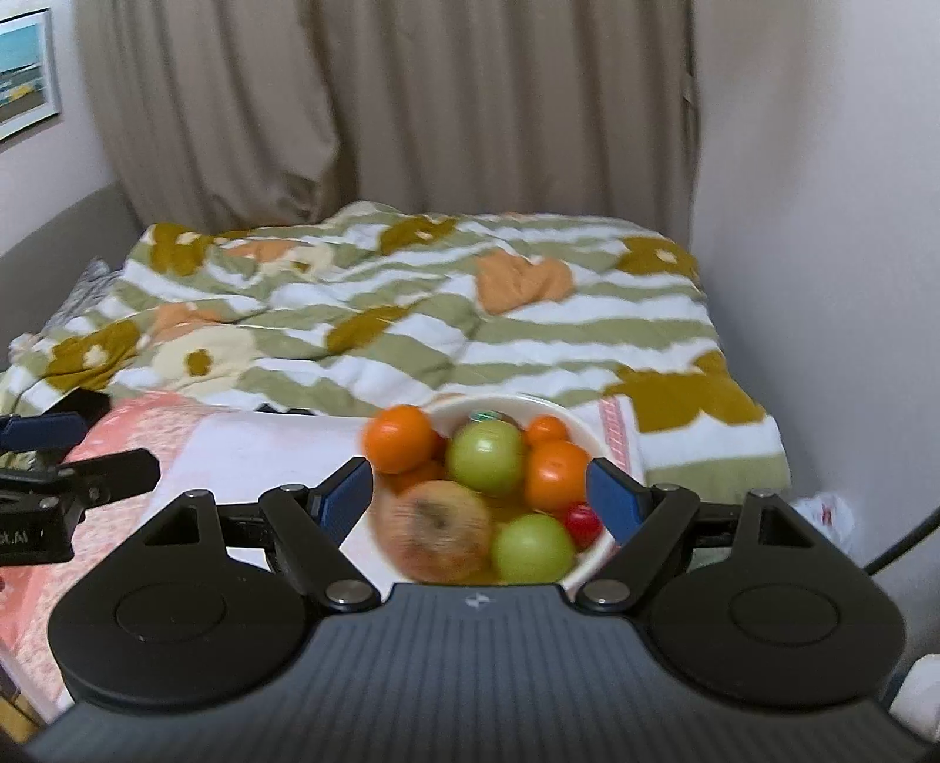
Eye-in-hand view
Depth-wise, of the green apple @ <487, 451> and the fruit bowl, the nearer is the green apple.
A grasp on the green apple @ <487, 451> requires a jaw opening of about 56 millimeters.
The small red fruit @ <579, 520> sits 282 millimeters from the camera.
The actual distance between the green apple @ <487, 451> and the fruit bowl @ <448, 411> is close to 100 millimeters.
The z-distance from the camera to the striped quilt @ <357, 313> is 891 millimeters.
